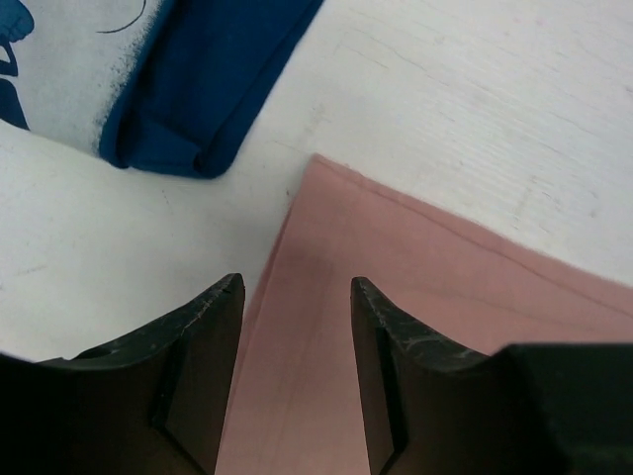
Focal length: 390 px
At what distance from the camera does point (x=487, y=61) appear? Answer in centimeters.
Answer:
18.4
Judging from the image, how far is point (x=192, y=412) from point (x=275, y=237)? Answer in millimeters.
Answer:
107
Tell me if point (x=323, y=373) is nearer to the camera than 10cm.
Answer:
No
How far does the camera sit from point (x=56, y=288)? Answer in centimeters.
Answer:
19.3
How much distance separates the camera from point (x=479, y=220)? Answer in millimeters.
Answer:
184
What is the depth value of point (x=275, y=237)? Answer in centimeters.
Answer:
18.8
